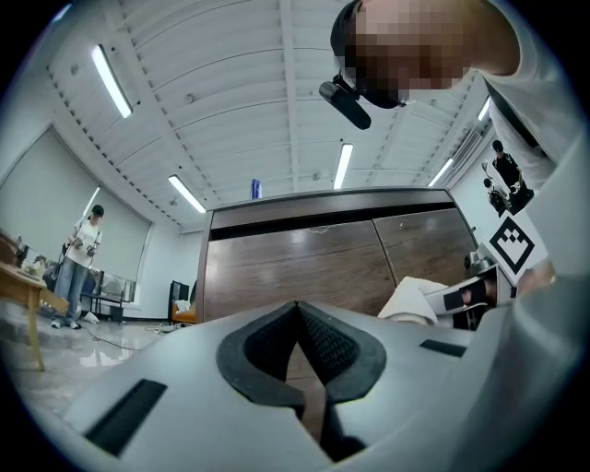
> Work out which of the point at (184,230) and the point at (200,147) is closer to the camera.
The point at (200,147).
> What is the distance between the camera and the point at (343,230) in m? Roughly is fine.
0.3 m.
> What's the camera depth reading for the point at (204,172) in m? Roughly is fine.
2.5 m.
